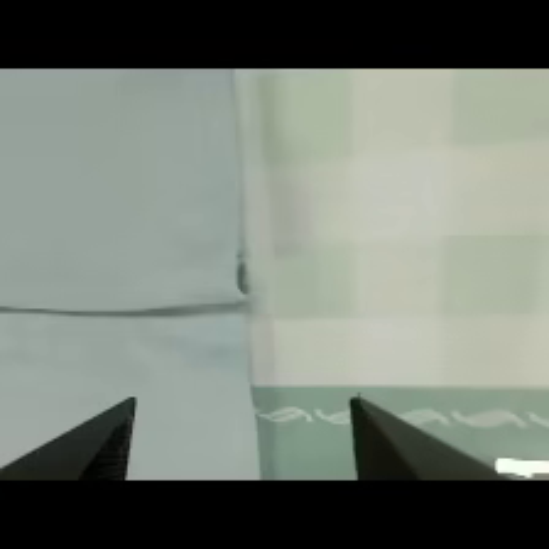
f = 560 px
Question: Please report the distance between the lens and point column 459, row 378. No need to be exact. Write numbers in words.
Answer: Two hundred eighty-eight millimetres.

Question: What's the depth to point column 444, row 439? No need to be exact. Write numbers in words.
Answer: Three hundred three millimetres.

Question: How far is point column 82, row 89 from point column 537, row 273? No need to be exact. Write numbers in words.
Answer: Two hundred thirty-three millimetres.

